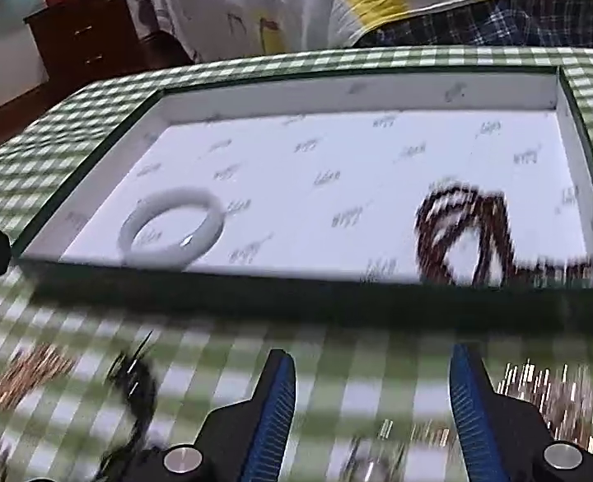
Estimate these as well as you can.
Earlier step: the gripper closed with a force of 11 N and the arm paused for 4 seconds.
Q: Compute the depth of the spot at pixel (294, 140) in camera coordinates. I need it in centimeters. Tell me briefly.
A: 36.1 centimeters or so.
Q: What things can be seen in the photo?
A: A shallow box, a pale ring, a dark reddish-brown beaded strand, a black item, some shiny coppery items, a checked cloth, a brown wooden drawer unit and gripper fingers.
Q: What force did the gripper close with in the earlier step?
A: The gripper closed with a force of 11 N.
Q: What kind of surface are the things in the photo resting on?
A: They are on a table covered with a green and white checked cloth.
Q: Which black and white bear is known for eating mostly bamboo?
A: The giant panda
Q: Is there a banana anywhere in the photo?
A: No, there is no banana in view.
